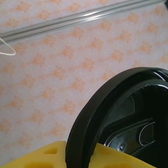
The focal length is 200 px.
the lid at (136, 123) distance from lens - 115 millimeters
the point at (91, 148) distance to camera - 72 millimeters
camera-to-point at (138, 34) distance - 819 millimeters
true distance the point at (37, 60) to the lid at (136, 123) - 703 millimeters
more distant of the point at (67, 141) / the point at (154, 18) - The point at (154, 18)
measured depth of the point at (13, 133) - 704 millimeters
